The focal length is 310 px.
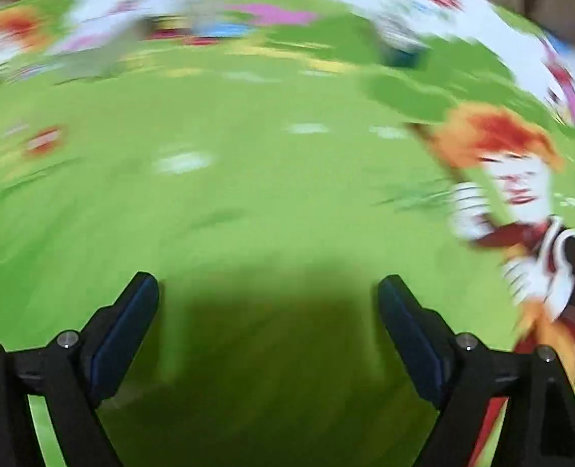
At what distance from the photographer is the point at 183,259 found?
5.25 inches

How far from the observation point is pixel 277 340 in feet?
0.386

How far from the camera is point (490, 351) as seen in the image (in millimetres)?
72

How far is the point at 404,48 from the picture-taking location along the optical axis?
0.675 feet

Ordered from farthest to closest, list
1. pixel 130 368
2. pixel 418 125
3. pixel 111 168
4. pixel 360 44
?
pixel 360 44 → pixel 418 125 → pixel 111 168 → pixel 130 368

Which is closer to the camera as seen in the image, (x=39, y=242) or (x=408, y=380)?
(x=408, y=380)

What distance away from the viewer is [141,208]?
146 millimetres

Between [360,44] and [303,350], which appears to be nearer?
[303,350]

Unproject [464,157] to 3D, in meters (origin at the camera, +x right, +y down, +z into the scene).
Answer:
(0.114, -0.044, 0.171)

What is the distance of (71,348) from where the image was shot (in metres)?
0.066

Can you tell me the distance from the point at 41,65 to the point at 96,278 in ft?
1.071

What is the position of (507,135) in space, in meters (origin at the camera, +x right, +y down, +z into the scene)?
(0.167, -0.066, 0.181)

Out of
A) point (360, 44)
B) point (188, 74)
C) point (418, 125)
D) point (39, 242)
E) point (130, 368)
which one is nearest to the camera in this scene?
point (130, 368)

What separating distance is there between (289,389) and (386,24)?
281 millimetres

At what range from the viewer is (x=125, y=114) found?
18.6cm

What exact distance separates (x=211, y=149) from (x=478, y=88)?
224 millimetres

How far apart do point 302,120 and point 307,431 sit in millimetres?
167

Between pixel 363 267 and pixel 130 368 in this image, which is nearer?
pixel 130 368

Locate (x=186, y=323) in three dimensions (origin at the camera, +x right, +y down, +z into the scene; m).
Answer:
(-0.040, 0.038, 0.119)

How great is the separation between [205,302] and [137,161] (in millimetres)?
97

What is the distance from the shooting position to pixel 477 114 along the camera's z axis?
19.3cm

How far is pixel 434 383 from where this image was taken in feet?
0.232

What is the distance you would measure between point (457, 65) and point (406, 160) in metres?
0.150
